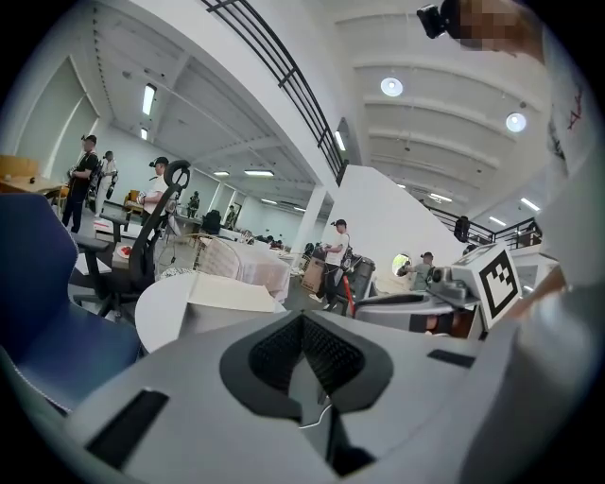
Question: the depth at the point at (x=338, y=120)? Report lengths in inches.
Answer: Somewhere near 128.2 in.

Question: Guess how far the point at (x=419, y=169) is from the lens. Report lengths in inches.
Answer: It's roughly 194.6 in from the lens.

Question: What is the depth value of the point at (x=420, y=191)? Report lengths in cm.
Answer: Depth: 596.4 cm.

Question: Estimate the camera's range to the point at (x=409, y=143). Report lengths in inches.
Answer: It's about 159.6 in away.

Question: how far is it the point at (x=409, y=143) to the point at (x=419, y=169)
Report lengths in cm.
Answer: Roughly 154.1 cm.

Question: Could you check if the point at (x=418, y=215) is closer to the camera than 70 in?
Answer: No

